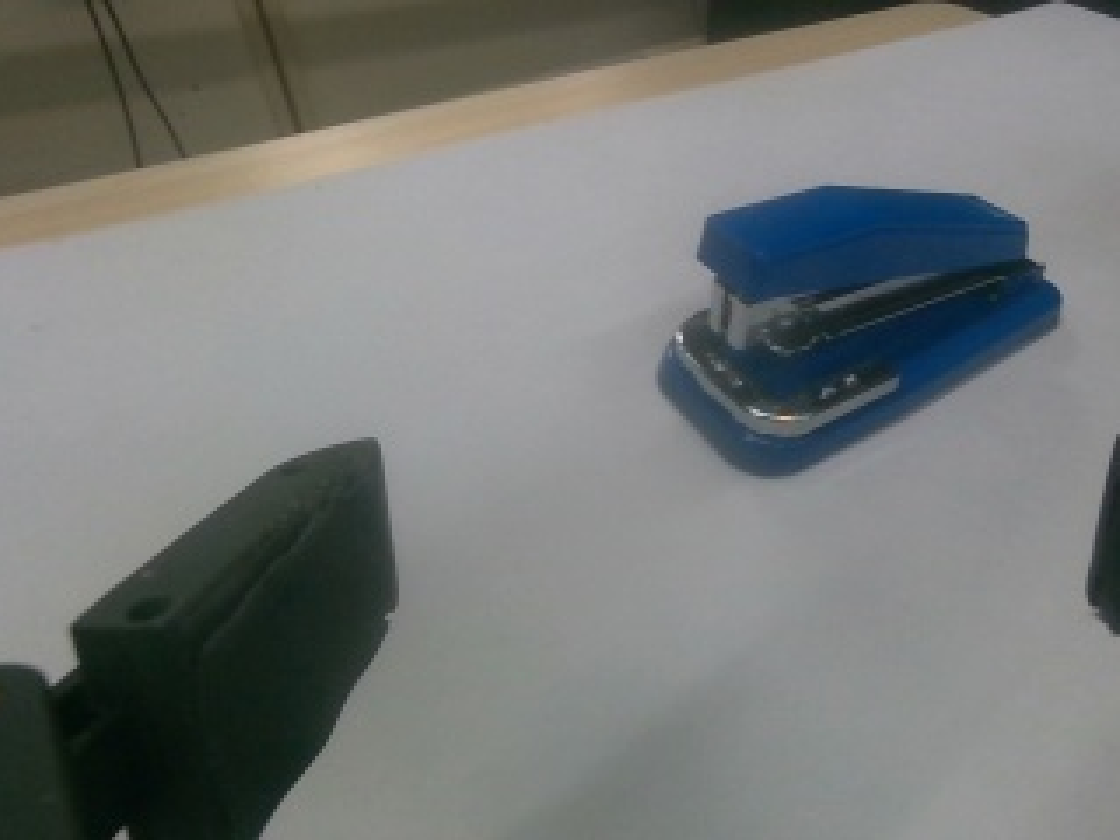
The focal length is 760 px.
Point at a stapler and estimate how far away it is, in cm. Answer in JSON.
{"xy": [883, 288], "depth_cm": 21.6}
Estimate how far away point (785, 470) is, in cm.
20.1
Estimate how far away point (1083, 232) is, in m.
0.298
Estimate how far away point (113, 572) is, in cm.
17.6
